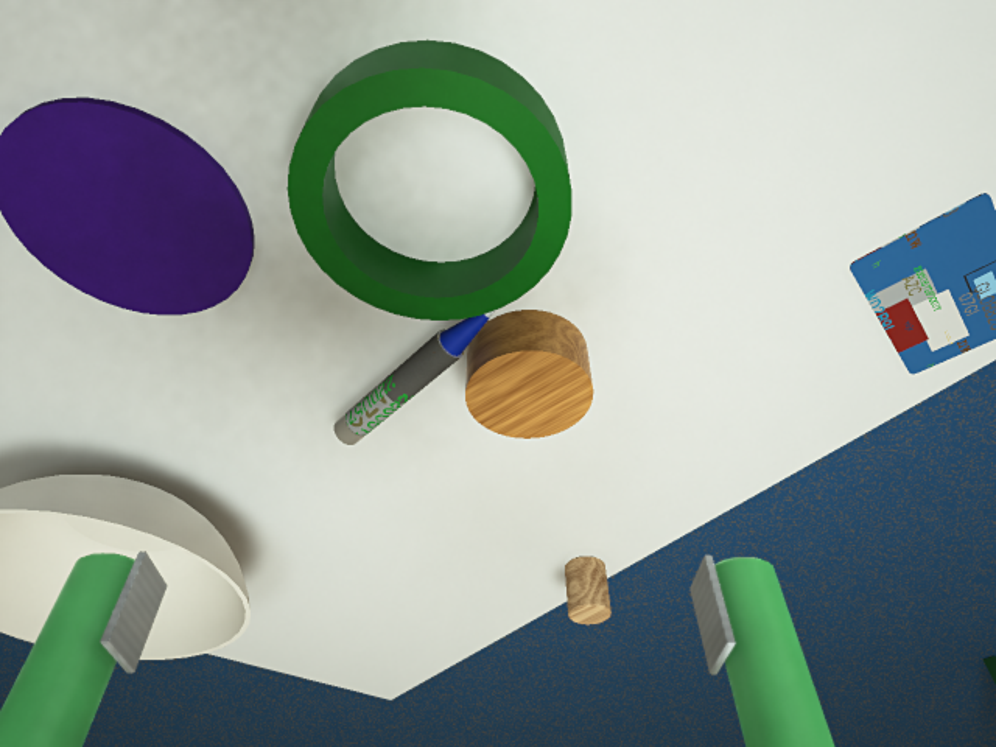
| the cylinder at (x=528, y=375) depth | 28.9 centimeters |
| jaw tips to the bowl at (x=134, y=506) forward along the tool axis | 13.3 centimeters |
| TCP to the card along tool axis | 16.6 centimeters |
| the marker distance from fingertips | 18.5 centimeters |
| remaining stroke from fingertips to the coaster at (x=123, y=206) | 16.4 centimeters |
| the card horizontal side vs hand | right |
| the cylinder at (x=587, y=590) left-right offset relative to the gripper | right: 7.2 centimeters |
| the cylinder at (x=528, y=375) left/right of gripper | right |
